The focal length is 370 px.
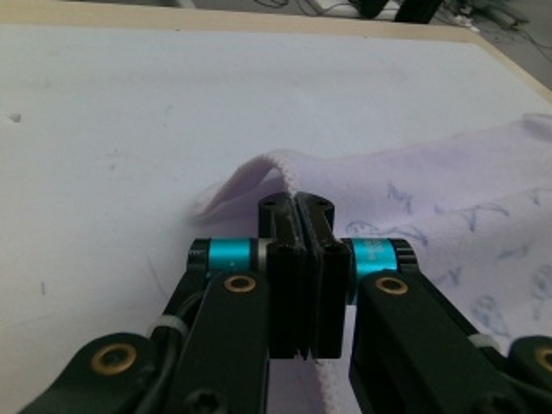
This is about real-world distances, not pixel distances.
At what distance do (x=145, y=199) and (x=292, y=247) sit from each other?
0.12 m

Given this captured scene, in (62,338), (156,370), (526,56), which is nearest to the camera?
(156,370)

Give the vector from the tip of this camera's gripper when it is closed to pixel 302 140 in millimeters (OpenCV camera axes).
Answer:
(14, -51, 139)

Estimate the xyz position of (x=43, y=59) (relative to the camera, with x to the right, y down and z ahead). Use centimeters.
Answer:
(-14.2, -9.1, 21.9)

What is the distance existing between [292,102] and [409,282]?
223 mm

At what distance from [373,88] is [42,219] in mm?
277

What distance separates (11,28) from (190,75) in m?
0.12

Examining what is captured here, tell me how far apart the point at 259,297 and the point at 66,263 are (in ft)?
0.39

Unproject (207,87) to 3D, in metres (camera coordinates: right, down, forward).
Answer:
(-0.047, -0.083, 0.255)

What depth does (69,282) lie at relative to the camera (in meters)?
0.15

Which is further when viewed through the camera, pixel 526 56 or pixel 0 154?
pixel 526 56

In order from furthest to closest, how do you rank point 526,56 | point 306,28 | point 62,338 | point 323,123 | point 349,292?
1. point 526,56
2. point 306,28
3. point 323,123
4. point 62,338
5. point 349,292

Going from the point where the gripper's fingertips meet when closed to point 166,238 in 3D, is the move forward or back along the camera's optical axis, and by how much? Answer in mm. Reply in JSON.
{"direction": "forward", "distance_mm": 59}

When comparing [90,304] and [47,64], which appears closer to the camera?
[90,304]

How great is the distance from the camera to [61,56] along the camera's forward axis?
22.6 cm

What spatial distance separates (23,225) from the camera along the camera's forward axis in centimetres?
15.3

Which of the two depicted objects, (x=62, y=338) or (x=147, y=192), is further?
(x=147, y=192)

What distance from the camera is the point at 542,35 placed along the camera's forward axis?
3.12 meters

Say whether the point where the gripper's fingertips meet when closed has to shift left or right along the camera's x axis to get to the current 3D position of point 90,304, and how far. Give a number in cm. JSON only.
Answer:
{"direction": "left", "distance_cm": 7.7}

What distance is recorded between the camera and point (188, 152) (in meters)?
0.21

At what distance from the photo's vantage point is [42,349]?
0.13 metres

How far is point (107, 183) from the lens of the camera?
0.18 metres

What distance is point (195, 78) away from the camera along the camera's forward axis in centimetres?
25.7

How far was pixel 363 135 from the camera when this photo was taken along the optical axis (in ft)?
0.92

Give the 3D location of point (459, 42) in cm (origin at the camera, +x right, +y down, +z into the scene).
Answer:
(23.9, -21.5, 49.7)

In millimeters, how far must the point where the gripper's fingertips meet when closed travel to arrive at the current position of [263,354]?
61

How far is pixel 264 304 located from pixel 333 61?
316 millimetres
